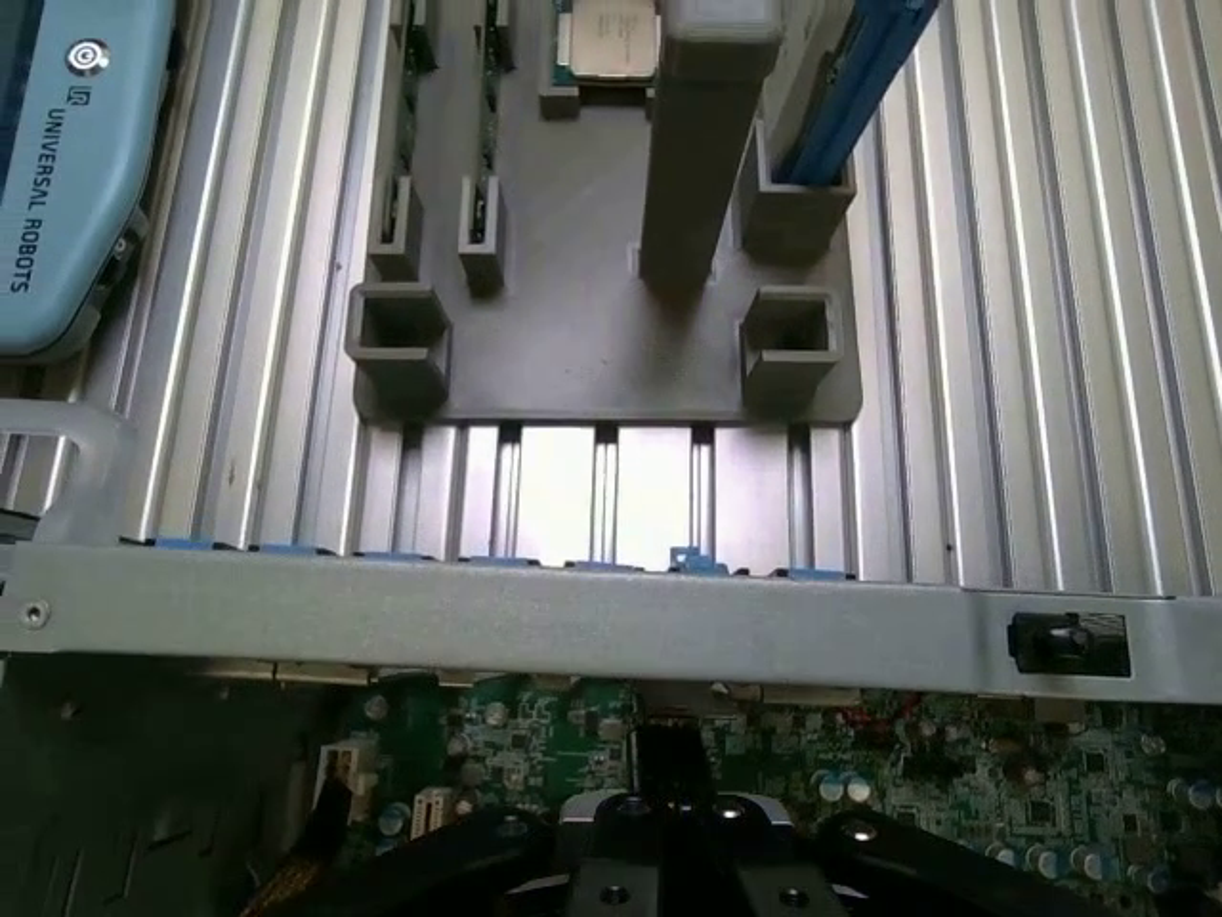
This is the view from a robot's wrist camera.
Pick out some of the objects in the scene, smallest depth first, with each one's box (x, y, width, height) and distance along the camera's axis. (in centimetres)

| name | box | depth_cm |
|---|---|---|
| blue plastic part | [777, 0, 162, 187] | 21.4 |
| green circuit board | [342, 676, 880, 239] | 25.3 |
| blue plastic part | [0, 0, 176, 359] | 29.2 |
| green circuit board | [470, 0, 42, 245] | 32.7 |
| computer processor chip | [567, 0, 94, 82] | 32.7 |

